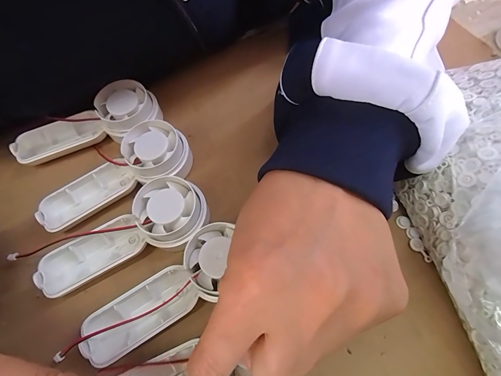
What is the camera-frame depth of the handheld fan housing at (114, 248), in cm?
19.0
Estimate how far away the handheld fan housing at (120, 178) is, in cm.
21.0
